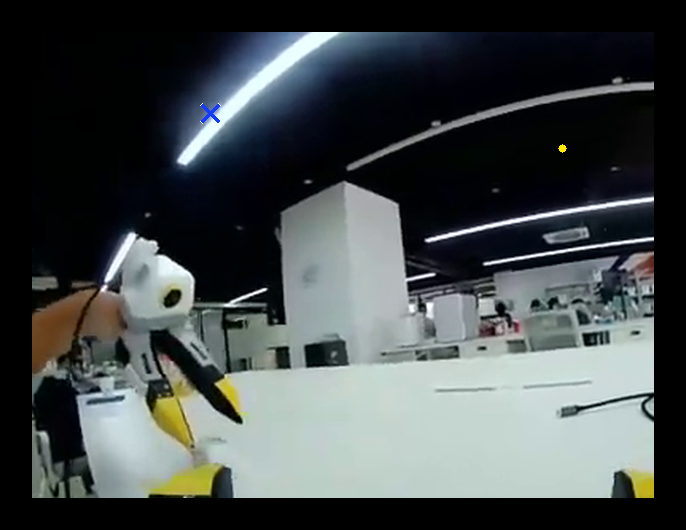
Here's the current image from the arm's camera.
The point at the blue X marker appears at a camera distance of 8.1 feet.
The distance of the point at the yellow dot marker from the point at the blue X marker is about 12.0 feet.
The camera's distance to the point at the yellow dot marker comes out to 10.3 feet.
